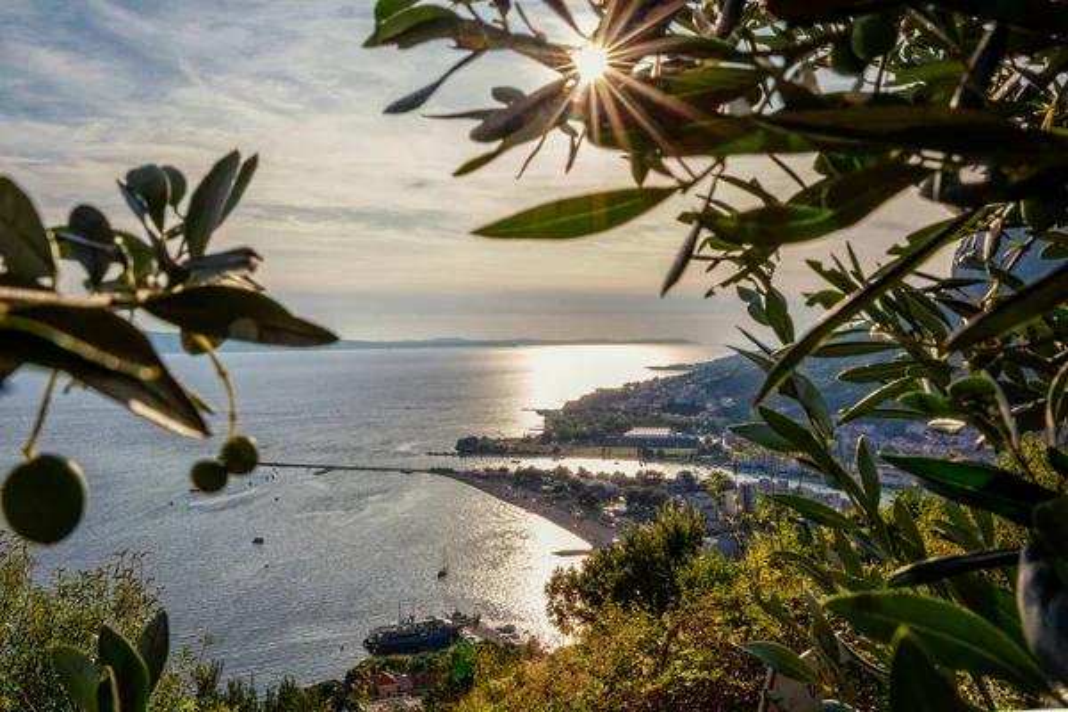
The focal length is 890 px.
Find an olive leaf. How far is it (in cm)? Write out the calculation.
Location: (235, 315)
Edge pixels: (148, 299), (337, 337)
Span in the image = sqrt((337 - 148)^2 + (337 - 299)^2) = 193 px
Physical span ≈ 5.1 cm
Distance from the camera = focal length * physical span / span in the image = 890 * 5.1 / 193 = 23.5 cm
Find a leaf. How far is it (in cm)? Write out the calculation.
Location: (817, 207)
Edge pixels: (718, 235), (930, 171)
Span in the image = sqrt((930 - 718)^2 + (235 - 171)^2) = 221 px
Physical span ≈ 5.9 cm
Distance from the camera = focal length * physical span / span in the image = 890 * 5.9 / 221 = 23.8 cm
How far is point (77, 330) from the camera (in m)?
0.233
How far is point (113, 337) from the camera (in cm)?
23.4
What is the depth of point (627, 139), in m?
0.239
